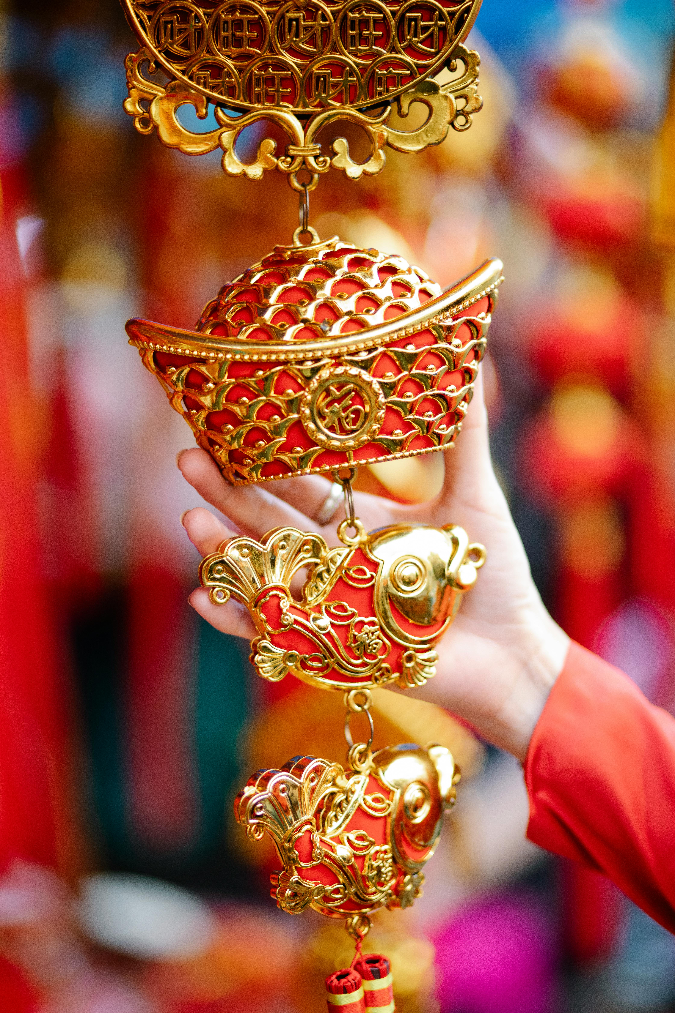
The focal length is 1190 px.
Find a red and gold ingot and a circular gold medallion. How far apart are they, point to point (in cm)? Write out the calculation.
Red and gold ingot: at (324, 362), depth: about 40.5 cm
Circular gold medallion: at (342, 407), depth: about 41.3 cm
Offset in the image plane: about 1.6 cm
Depth offset = 41.3 - 40.5 = 0.8 cm
Total distance = sqrt(offset in the image plane^2 + depth offset^2) = sqrt(1.6^2 + 0.8^2) = 1.8 cm
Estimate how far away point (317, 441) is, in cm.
41.7
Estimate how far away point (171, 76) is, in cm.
41.9
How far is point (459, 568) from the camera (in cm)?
45.0
